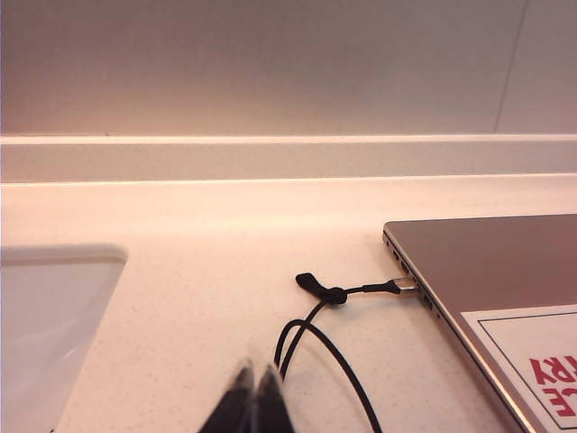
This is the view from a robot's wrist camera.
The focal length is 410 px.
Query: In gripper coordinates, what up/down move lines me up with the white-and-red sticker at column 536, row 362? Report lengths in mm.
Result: The up/down move of the end effector in its own frame that lines it up with the white-and-red sticker at column 536, row 362 is 101 mm down.
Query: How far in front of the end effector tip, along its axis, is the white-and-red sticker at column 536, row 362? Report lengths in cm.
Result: The remaining forward travel before the fingers are even with the white-and-red sticker at column 536, row 362 is 9.7 cm.
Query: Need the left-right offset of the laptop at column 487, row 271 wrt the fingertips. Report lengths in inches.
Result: The side offset from the fingertips to the laptop at column 487, row 271 works out to 5.9 in to the right.
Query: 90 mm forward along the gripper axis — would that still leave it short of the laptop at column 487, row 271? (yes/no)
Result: Yes
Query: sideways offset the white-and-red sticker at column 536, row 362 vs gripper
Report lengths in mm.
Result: The sideways correction needed to align the end effector with the white-and-red sticker at column 536, row 362 is 141 mm to the right.
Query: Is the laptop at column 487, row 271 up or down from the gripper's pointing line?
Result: In the gripper's own frame, the vertical direction toward the laptop at column 487, row 271 is down.
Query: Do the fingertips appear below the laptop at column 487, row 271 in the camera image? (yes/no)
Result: Yes.
